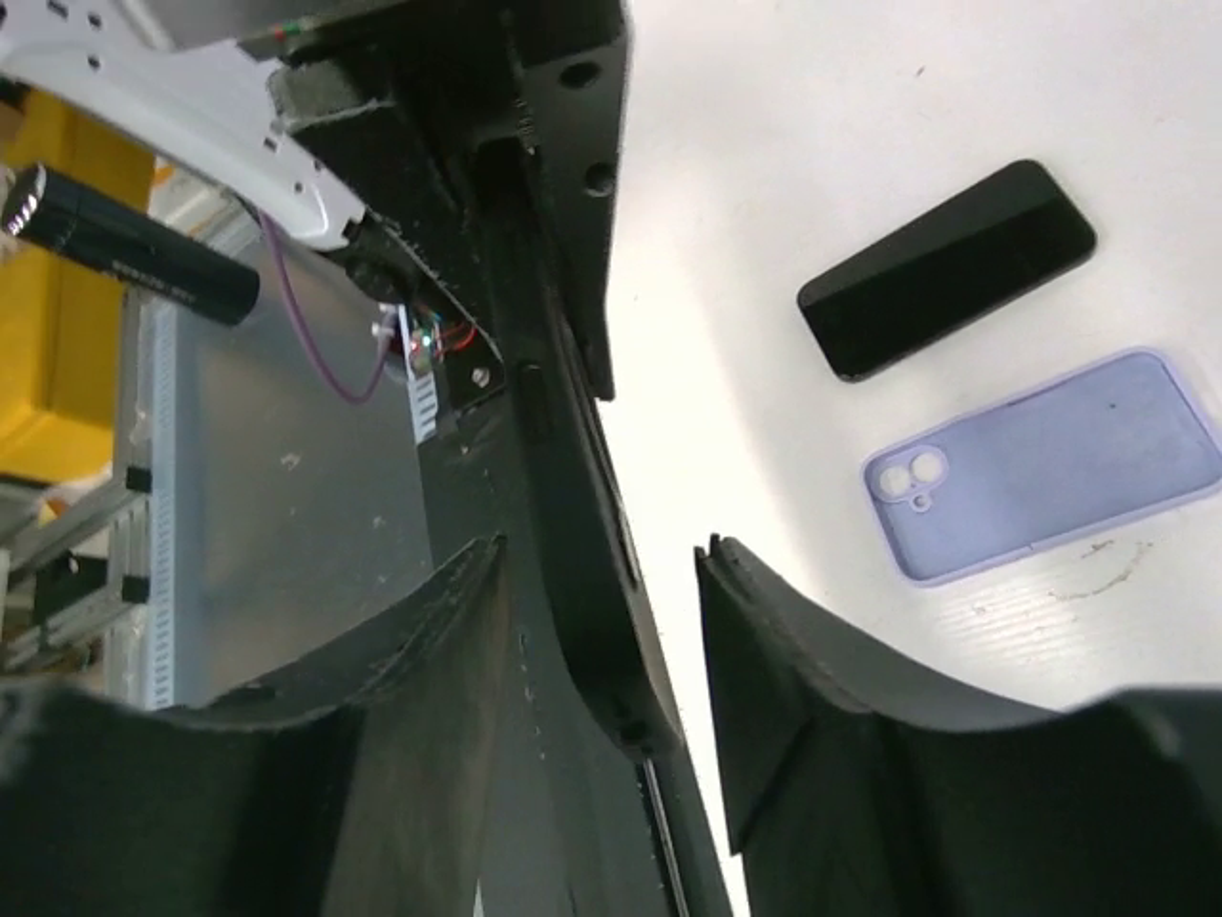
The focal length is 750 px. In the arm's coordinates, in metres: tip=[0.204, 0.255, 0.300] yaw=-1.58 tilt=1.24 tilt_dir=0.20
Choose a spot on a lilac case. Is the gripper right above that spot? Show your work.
Lilac case: pixel (1110, 444)
Where the gripper would land: (606, 552)
Error right in the picture ≈ 0.109 m
Error up in the picture ≈ 0.086 m
Picture right, in the arm's axes = (cos(yaw), sin(yaw)) = (cos(-1.58), sin(-1.58)) = (-0.009, -1.000)
Picture up, in the arm's axes = (-sin(yaw), cos(yaw)) = (1.000, -0.009)
Move = error right × picture right + error up × picture up = 0.109 × (-0.009, -1.000) + 0.086 × (1.000, -0.009) = (0.085, -0.110) m
Goal = tip + move = (0.204, 0.255) + (0.085, -0.110) = (0.289, 0.145) m
Distance to move = √(0.085² + (-0.110)²) = 0.139 m
Lined up (within 0.02 m)? 0.139 ≥ 0.02, so no
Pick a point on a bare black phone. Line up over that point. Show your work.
Bare black phone: pixel (1007, 234)
Where the gripper would land: (606, 552)
Error right in the picture ≈ 0.082 m
Error up in the picture ≈ 0.207 m
Picture right, in the arm's axes = (cos(yaw), sin(yaw)) = (cos(-1.58), sin(-1.58)) = (-0.009, -1.000)
Picture up, in the arm's axes = (-sin(yaw), cos(yaw)) = (1.000, -0.009)
Move = error right × picture right + error up × picture up = 0.082 × (-0.009, -1.000) + 0.207 × (1.000, -0.009) = (0.206, -0.084) m
Goal = tip + move = (0.204, 0.255) + (0.206, -0.084) = (0.410, 0.171) m
Distance to move = √(0.206² + (-0.084)²) = 0.222 m
Lined up before moving (within 0.02 m)? 0.222 ≥ 0.02, so no
